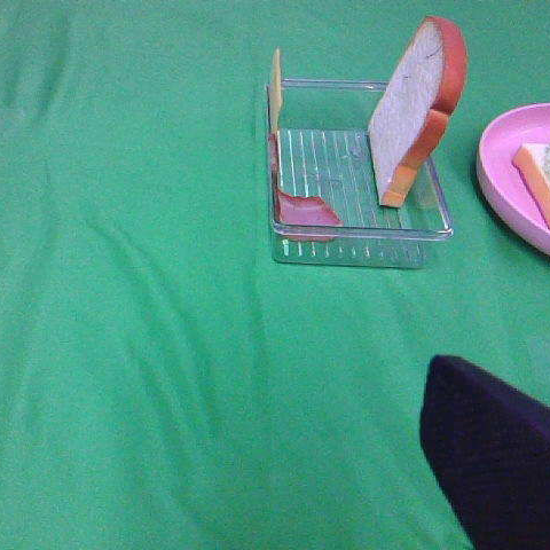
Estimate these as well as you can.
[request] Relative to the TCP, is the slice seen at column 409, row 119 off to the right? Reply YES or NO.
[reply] YES
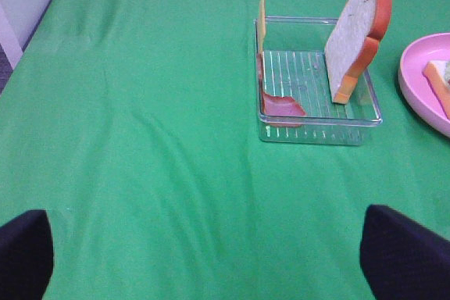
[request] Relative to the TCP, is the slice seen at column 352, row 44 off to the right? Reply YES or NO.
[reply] YES
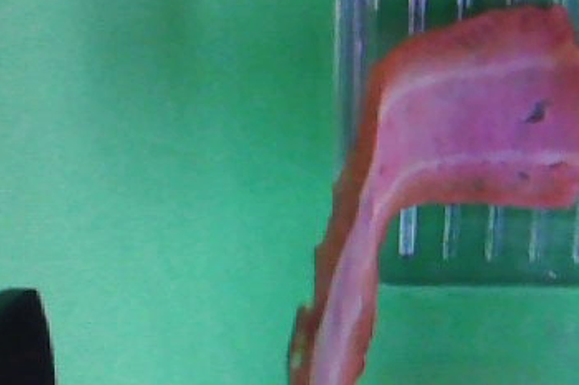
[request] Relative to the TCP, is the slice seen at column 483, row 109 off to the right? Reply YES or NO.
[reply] YES
